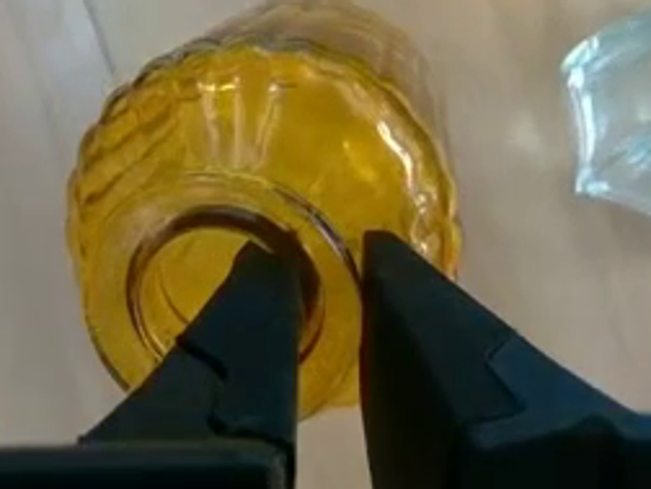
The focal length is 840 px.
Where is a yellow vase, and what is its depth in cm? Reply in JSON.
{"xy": [264, 182], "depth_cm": 10.6}
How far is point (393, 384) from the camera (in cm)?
7.4
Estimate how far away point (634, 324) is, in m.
0.199
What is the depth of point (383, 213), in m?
0.114
